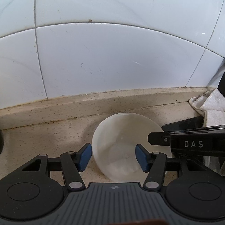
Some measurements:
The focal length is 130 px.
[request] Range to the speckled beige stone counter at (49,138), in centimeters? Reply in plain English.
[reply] The speckled beige stone counter at (49,138) is at a depth of 20.2 centimeters.
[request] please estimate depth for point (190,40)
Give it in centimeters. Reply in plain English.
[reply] The distance from the camera to point (190,40) is 19.0 centimeters.
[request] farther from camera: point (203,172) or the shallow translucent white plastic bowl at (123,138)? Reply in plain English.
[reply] Comparing how far point (203,172) and the shallow translucent white plastic bowl at (123,138) are from the camera, the farther is the shallow translucent white plastic bowl at (123,138).
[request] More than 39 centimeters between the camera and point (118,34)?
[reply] No.
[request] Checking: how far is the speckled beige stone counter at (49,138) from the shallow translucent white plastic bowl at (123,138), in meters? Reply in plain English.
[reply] As the crow flies, the speckled beige stone counter at (49,138) to the shallow translucent white plastic bowl at (123,138) is 0.129 meters.
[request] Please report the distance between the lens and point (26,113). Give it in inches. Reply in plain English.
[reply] The distance between the lens and point (26,113) is 7.4 inches.
